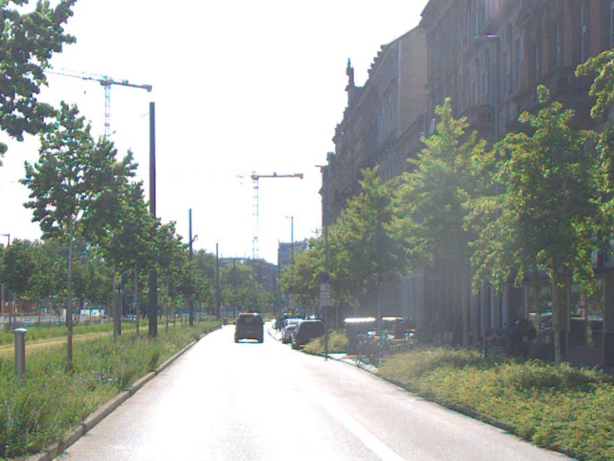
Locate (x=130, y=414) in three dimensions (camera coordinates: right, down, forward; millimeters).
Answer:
(-2822, 2799, 19150)

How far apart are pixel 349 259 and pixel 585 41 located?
20.0 m

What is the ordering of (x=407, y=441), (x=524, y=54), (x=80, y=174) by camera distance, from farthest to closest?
(x=524, y=54) → (x=80, y=174) → (x=407, y=441)

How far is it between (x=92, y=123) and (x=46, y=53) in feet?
32.9

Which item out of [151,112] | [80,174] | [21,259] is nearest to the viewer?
[80,174]

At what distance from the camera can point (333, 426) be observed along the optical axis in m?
18.3

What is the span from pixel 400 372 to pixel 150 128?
2171 cm

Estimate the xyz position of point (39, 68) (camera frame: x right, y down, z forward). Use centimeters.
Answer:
(-336, -192, 1520)

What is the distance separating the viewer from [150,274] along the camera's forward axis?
179 ft

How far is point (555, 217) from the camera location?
24048mm

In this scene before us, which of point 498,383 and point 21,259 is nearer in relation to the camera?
point 498,383

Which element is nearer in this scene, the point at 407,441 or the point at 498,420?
the point at 407,441

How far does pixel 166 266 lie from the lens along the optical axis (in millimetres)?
53899

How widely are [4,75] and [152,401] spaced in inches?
338

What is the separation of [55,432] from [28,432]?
524 mm

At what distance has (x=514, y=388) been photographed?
825 inches

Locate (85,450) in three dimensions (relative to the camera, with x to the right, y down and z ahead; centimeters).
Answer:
(-260, 245, 1400)

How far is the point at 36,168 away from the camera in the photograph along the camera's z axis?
25.0 m

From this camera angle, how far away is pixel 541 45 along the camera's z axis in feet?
143

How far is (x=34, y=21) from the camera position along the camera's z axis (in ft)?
47.5

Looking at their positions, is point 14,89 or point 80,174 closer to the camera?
point 14,89

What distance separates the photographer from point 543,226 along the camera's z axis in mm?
25000

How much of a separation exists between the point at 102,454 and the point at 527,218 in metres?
13.3
